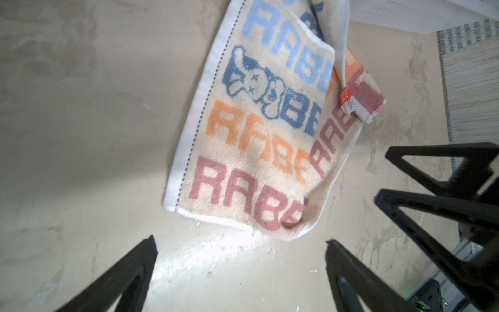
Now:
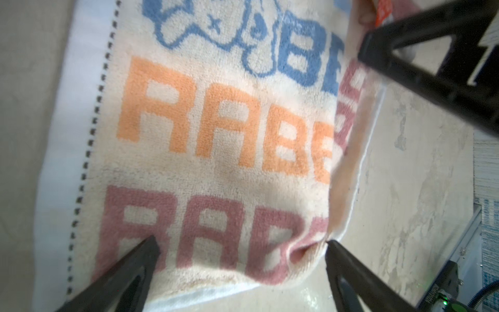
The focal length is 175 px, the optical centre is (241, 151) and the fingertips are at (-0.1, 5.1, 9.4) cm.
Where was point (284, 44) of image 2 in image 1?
[285, 104]
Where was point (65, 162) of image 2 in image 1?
[186, 142]
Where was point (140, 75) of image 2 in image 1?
[217, 108]
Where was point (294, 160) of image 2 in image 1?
[286, 166]
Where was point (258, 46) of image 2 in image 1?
[271, 104]
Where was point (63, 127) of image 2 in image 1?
[187, 127]
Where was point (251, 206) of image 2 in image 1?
[261, 183]
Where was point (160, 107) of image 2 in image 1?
[224, 121]
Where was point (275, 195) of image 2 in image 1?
[276, 181]
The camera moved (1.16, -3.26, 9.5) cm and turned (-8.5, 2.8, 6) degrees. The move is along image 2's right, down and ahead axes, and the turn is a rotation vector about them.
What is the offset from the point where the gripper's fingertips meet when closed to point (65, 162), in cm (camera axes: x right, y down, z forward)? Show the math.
Same point in image 1: (186, 142)
Lens distortion: small
Corrected for the turn = (186, 142) rotated by (8.5, -2.8, -6) degrees = (173, 122)
Shift in x = 173 − 65 = 108 px
Pixels from centre = 173 − 241 = -68 px
Depth = (focal length × move right − pixels from centre × move ahead) / shift = (175 × 1.16 − (-68) × 9.5) / 108 = (203 − (-646)) / 108 = 849 / 108 = 7.9 cm
Right of the camera = (x − centre x) × depth / focal length = (65 − 241) × 7.9 / 175 = -7.9 cm
Down from the camera = (y − centre y) × depth / focal length = (162 − 151) × 7.9 / 175 = 0.5 cm
From the fingertips = (right, down, depth) − fingertips = (-7.9, 0.5, 7.9) − (-0.1, 5.1, 9.4) = (-7.8, -4.6, -1.5) cm
Is that point where the fingertips would close? no
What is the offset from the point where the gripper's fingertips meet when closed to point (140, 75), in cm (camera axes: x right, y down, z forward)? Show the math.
Same point in image 1: (217, 108)
Lens distortion: small
Corrected for the turn = (217, 108) rotated by (8.5, -2.8, -6) degrees = (201, 82)
Shift in x = 201 − 140 = 61 px
Pixels from centre = 201 − 241 = -40 px
Depth = (focal length × move right − pixels from centre × move ahead) / shift = (175 × 1.16 − (-40) × 9.5) / 61 = (203 − (-380)) / 61 = 583 / 61 = 9.6 cm
Right of the camera ≈ -5.5 cm
Down from the camera ≈ -3.9 cm
From the fingertips = (right, down, depth) − fingertips = (-5.5, -3.9, 9.6) − (-0.1, 5.1, 9.4) = (-5.4, -9.0, 0.2) cm
Is that point where the fingertips would close? no
